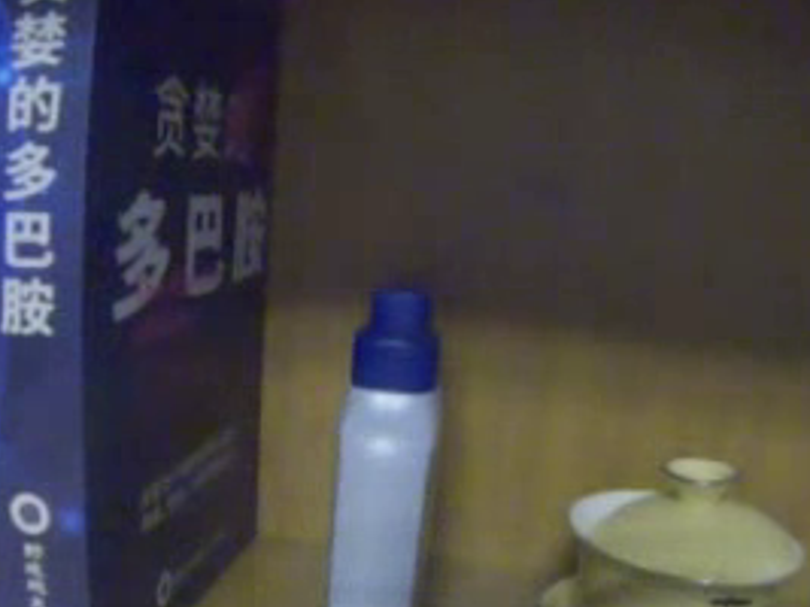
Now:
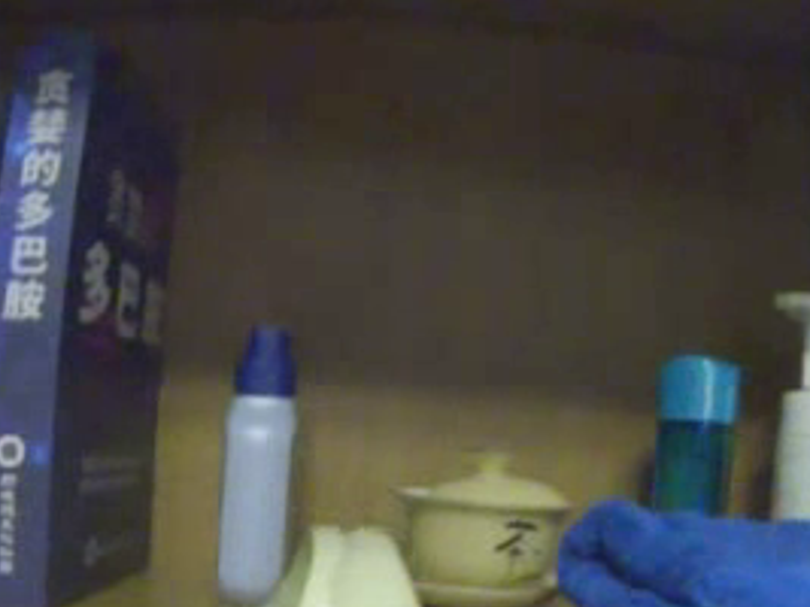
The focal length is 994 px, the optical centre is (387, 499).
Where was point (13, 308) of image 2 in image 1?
[14, 316]
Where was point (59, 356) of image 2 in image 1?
[85, 377]
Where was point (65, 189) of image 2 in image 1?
[71, 137]
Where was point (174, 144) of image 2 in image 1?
out of view
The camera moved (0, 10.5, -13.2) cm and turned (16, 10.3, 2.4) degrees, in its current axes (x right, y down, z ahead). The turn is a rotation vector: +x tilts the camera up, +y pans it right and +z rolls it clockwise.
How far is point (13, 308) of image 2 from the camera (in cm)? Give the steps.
In image 1: (14, 316)
Lens distortion: too large to triangulate
Estimated depth: about 37.5 cm
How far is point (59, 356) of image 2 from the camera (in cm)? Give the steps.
In image 1: (85, 377)
Lens distortion: too large to triangulate
Estimated depth: about 37.8 cm
